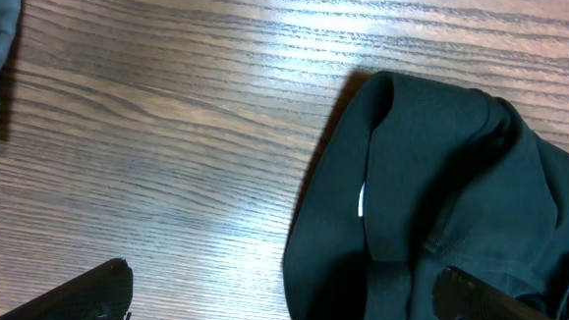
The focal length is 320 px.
<question>How far off is the point at 461,252 from whoever took this picture?
A) 81 mm
B) 124 mm
C) 190 mm
D) 291 mm</question>
<answer>C</answer>
<question>Checking: how far is the point at 21,162 from my camera right now?
A) 329 mm
B) 91 mm
C) 173 mm
D) 48 mm</question>
<answer>C</answer>
<question>From where the camera stands, is the point at 76,257 or the point at 151,58 closer?
A) the point at 76,257
B) the point at 151,58</question>
<answer>B</answer>
<question>between the point at 56,37 and the point at 77,256 which is further from camera
A) the point at 56,37
B) the point at 77,256</question>
<answer>B</answer>
<question>Compute the depth of the point at 218,50 in camera coordinates.
A) 649 mm
B) 83 mm
C) 165 mm
D) 327 mm</question>
<answer>C</answer>
<question>Roughly how far is the point at 461,252 from the point at 218,50 in the actual scene?
A) 337 mm
B) 98 mm
C) 624 mm
D) 181 mm</question>
<answer>D</answer>
